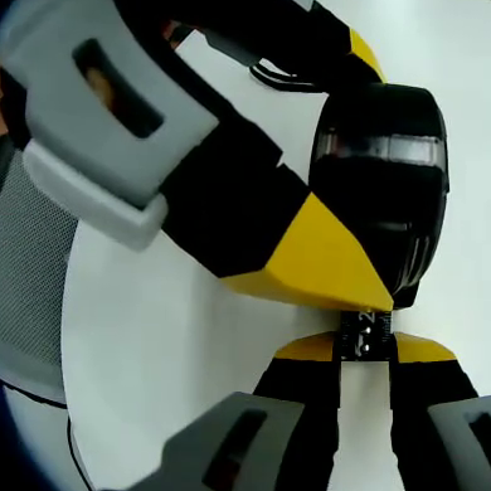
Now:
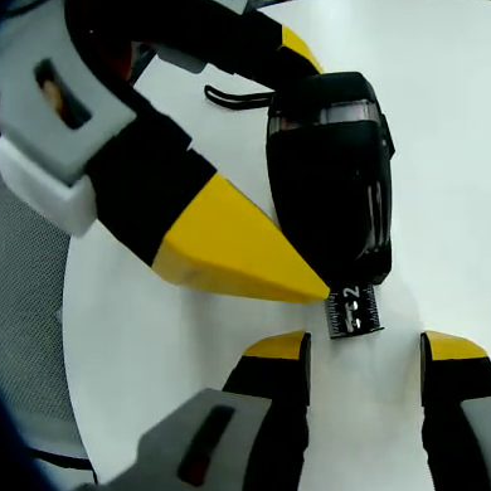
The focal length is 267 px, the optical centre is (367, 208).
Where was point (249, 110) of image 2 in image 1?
[295, 93]
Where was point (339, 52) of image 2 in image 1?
[398, 49]
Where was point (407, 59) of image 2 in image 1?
[466, 70]
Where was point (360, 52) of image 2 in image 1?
[419, 50]
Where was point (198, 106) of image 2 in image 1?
[242, 82]
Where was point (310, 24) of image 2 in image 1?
[370, 16]
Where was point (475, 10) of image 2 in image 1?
out of view
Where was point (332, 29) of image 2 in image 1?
[393, 24]
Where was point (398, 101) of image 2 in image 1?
[452, 114]
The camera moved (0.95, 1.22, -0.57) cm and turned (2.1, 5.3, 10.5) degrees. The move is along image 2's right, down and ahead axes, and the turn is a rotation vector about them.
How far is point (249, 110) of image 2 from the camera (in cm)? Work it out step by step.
In image 1: (295, 93)
Lens distortion: too large to triangulate
Estimated depth: about 20.9 cm
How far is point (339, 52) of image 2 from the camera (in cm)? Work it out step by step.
In image 1: (398, 49)
Lens distortion: too large to triangulate
Estimated depth: about 25.3 cm
